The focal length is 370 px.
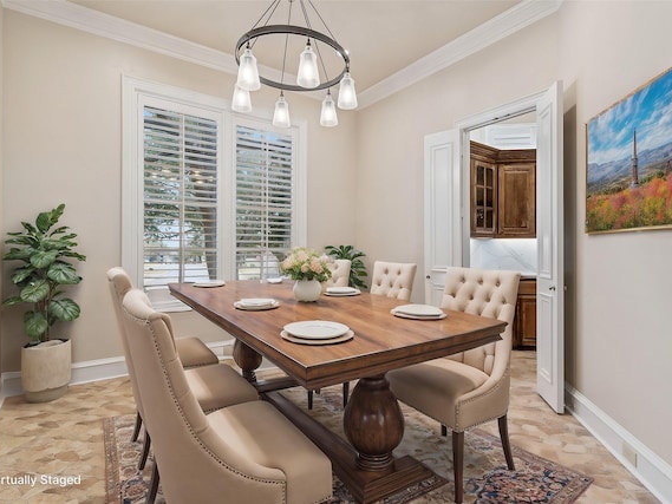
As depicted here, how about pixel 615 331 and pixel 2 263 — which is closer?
pixel 615 331

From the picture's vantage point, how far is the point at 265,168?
178 inches

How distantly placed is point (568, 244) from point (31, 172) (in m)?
4.44

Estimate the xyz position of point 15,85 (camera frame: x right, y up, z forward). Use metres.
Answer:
(-2.64, 1.37, 3.19)

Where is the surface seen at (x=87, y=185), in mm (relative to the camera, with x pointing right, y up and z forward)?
(-2243, 600, 3483)

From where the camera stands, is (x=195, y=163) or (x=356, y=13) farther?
(x=195, y=163)

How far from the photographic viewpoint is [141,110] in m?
3.72

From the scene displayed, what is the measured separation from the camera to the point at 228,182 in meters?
4.23

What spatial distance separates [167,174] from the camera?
388 centimetres

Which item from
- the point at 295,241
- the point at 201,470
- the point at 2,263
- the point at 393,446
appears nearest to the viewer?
the point at 201,470

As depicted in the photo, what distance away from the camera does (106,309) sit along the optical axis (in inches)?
140

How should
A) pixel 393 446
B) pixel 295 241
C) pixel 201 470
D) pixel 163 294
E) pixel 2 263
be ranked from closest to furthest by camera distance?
pixel 201 470
pixel 393 446
pixel 2 263
pixel 163 294
pixel 295 241

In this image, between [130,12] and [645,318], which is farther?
[130,12]

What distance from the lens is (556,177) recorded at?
2718 mm

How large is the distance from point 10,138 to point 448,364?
381 cm

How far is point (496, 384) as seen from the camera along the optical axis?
6.00ft

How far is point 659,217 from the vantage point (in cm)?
180

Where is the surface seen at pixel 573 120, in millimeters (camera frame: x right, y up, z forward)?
(1816, 1002, 2784)

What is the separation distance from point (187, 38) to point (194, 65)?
0.27 m

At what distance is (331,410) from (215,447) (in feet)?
6.18

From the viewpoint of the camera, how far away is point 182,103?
3969 mm

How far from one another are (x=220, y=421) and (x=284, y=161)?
367 cm

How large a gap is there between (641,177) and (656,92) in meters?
0.43
